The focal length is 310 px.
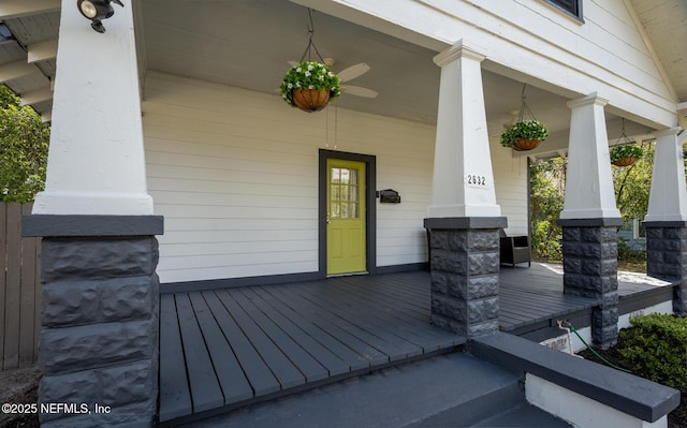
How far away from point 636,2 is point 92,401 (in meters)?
6.51

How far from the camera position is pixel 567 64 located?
328 cm

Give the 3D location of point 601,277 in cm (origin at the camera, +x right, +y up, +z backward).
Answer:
(283, -69, -343)

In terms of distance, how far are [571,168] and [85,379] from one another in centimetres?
459

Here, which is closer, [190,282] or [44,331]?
[44,331]

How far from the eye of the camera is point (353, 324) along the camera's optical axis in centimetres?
265

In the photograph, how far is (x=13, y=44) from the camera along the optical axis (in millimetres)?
2557

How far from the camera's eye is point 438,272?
2650mm

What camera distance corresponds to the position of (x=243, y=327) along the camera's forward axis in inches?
101

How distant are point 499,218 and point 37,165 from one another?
9.82 meters

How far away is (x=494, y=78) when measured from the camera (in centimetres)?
382

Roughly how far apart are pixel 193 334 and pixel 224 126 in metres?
2.60

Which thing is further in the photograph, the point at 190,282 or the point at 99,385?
the point at 190,282

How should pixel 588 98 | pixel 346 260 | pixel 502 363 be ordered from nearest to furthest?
pixel 502 363
pixel 588 98
pixel 346 260

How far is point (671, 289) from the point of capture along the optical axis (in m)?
4.55

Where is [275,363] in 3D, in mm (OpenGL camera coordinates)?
(-419, -918, -1924)

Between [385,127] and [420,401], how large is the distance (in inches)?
170

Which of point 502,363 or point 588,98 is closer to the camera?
point 502,363

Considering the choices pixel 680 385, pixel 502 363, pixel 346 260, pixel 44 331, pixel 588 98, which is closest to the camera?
pixel 44 331

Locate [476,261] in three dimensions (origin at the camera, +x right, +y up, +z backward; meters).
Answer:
(1.02, -0.36, -2.42)

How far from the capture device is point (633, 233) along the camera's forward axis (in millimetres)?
9523

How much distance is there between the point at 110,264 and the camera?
137cm

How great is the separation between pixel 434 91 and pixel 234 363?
398 cm
